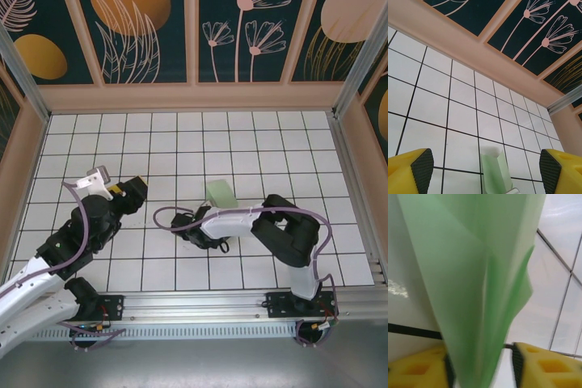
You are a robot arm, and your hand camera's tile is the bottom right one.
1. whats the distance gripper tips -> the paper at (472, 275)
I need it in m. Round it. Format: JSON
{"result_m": 0.04}
